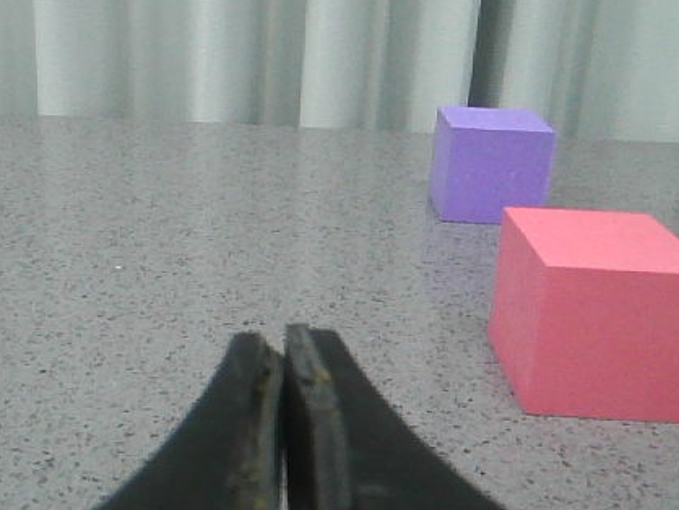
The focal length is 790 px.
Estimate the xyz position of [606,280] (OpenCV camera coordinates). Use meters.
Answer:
(0.092, 0.008, 0.287)

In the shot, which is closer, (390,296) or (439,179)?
(390,296)

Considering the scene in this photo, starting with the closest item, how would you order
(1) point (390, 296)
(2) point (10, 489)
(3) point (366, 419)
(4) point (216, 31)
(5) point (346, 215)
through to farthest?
(3) point (366, 419)
(2) point (10, 489)
(1) point (390, 296)
(5) point (346, 215)
(4) point (216, 31)

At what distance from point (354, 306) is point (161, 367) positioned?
0.334 ft

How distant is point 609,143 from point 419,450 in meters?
0.667

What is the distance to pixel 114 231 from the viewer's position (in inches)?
17.43

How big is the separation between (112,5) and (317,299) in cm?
42.9

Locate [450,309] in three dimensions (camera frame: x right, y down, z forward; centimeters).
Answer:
(5.2, 2.5, 38.4)

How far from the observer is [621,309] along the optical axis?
0.291 meters

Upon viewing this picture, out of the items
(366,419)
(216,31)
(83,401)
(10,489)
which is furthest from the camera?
(216,31)

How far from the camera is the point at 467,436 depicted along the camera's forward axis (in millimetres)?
291

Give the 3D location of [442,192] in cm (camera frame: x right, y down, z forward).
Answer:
(6.4, -3.9, 49.8)

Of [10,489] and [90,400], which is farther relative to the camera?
[90,400]

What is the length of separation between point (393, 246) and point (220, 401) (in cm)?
35.9

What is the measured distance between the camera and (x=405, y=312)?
14.82 inches

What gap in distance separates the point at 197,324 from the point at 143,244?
9.6 centimetres

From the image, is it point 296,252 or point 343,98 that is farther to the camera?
point 343,98

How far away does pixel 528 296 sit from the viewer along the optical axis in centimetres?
30.3

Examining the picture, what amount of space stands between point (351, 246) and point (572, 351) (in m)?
0.173

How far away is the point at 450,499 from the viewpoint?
0.076 meters

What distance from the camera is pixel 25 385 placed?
297 millimetres

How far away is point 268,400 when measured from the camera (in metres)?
0.102

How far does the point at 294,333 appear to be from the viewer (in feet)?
0.388
